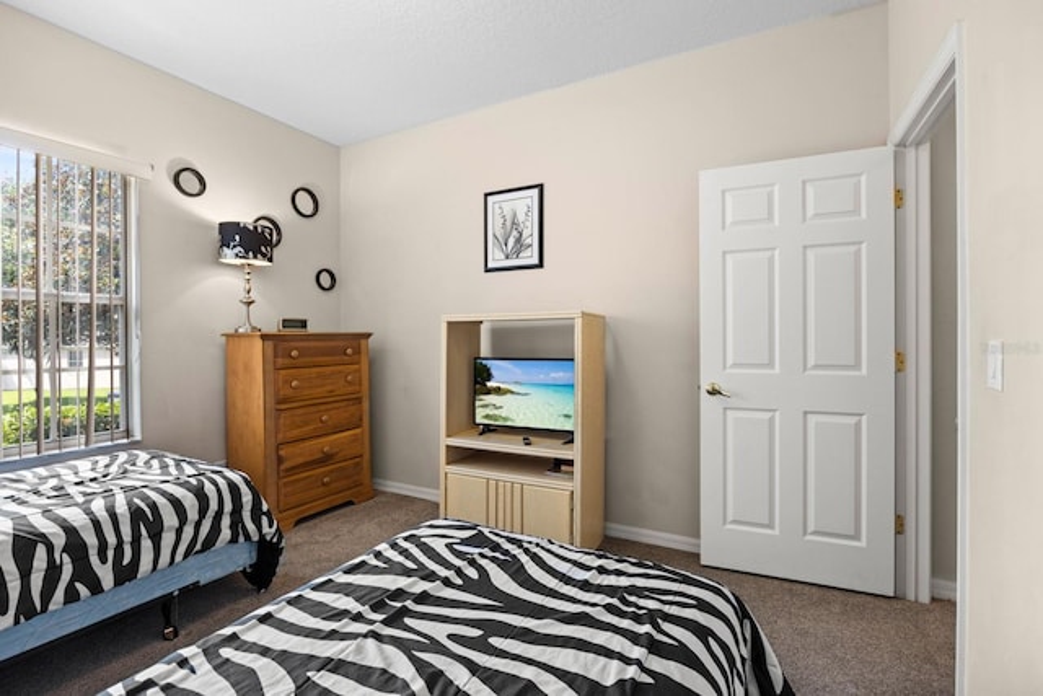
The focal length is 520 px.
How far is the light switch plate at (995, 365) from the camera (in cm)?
128.5
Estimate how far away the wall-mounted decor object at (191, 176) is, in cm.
321.7
